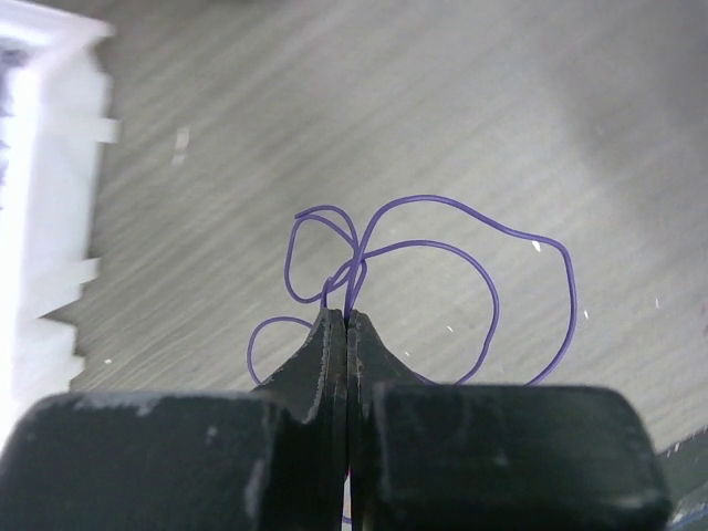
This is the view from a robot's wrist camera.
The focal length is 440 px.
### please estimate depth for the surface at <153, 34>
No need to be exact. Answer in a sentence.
The surface at <153, 34> lies at roughly 0.26 meters from the camera.

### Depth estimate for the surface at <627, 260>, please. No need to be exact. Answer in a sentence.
The range from the camera to the surface at <627, 260> is 0.29 meters.

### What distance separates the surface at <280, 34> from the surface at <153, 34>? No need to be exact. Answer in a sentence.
Between the surface at <280, 34> and the surface at <153, 34>, the distance is 0.08 meters.

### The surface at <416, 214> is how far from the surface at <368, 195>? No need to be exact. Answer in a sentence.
The segment joining the surface at <368, 195> and the surface at <416, 214> has a length of 0.03 meters.

